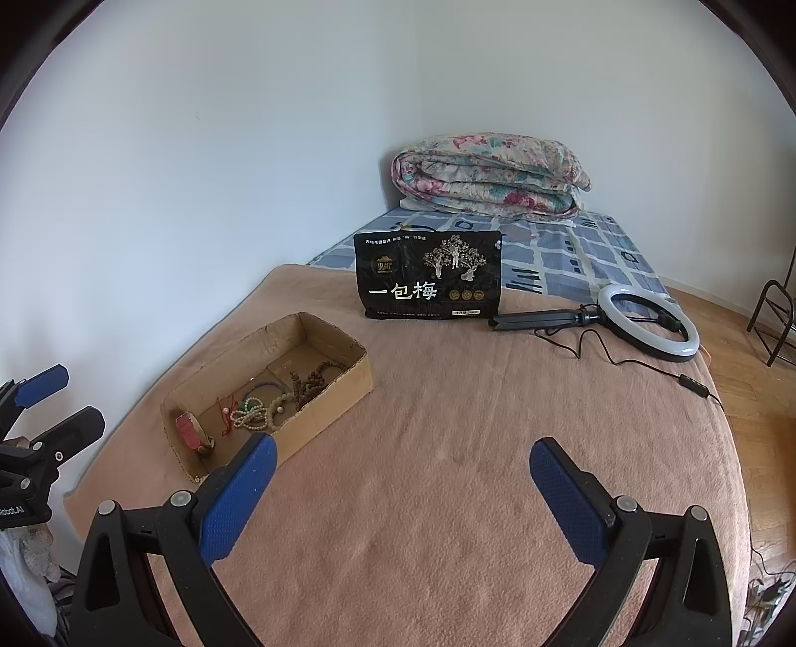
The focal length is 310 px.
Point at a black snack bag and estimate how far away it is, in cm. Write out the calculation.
Location: (424, 274)
Opposite edges: (356, 274), (500, 274)
Span in the image = 500 - 356 = 144 px
Actual span ≈ 23.5 cm
Depth = focal length · actual span / span in the image = 310 · 23.5 / 144 = 50.6 cm
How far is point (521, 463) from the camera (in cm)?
29.9
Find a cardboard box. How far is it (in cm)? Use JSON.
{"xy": [297, 342], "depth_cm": 46.8}
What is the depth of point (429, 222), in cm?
99.7
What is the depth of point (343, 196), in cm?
88.8
